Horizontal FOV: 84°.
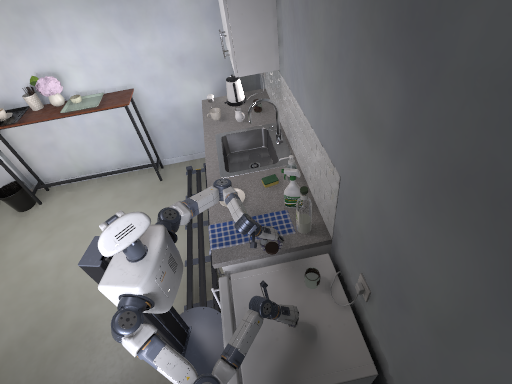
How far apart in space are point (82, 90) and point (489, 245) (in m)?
3.308

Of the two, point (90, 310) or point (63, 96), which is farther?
point (63, 96)

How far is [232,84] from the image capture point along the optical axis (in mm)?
2421

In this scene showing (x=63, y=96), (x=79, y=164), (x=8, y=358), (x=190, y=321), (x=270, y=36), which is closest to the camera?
(x=270, y=36)

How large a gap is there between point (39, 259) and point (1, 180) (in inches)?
49.63

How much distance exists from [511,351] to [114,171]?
3549 millimetres

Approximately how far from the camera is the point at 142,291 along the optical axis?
3.240 ft

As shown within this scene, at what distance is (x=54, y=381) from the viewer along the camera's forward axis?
77.46 inches

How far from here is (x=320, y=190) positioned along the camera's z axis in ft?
4.843

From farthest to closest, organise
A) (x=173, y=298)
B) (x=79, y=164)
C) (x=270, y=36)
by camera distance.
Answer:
(x=79, y=164) > (x=270, y=36) > (x=173, y=298)

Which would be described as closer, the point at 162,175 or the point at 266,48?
the point at 266,48

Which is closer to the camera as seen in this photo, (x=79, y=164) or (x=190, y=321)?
(x=190, y=321)

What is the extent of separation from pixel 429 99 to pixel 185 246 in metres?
2.413

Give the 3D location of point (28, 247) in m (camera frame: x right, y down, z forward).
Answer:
(-2.282, 0.557, 2.858)

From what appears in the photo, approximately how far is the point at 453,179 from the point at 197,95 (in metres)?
2.857

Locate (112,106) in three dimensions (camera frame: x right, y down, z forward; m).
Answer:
(-1.319, -0.786, 2.619)

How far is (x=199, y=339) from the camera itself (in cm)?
180.4

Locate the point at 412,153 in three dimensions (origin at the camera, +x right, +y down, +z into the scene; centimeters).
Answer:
(35.6, -8.8, 64.8)

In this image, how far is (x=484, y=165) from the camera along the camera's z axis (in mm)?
464

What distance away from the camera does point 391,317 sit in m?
0.936

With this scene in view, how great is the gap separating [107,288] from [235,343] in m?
0.481

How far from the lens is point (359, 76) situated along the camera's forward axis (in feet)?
2.705

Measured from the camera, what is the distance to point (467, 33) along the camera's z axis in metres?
0.446
